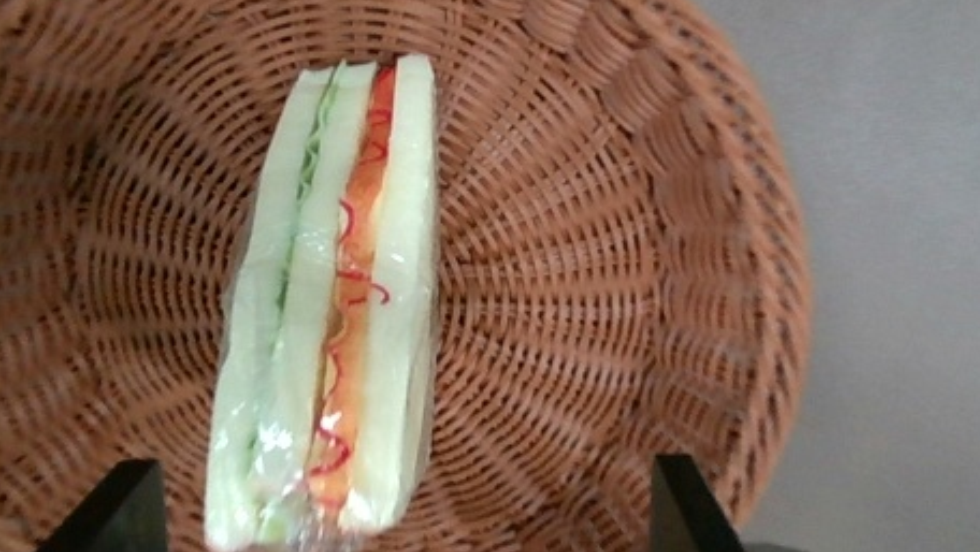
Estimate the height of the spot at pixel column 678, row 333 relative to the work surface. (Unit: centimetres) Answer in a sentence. Its height is 2.2 centimeters.
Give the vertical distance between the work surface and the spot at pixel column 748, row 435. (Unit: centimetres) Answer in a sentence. Its height is 6.2 centimeters.
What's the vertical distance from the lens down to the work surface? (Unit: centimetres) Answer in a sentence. The camera is at 30.7 centimeters.
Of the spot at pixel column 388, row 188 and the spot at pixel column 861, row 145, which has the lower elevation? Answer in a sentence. It's the spot at pixel column 861, row 145.
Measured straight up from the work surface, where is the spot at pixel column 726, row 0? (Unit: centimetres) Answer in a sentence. It's 0.0 centimeters up.
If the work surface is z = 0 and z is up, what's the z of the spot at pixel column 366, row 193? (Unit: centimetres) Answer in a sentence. It's 7.8 centimeters up.
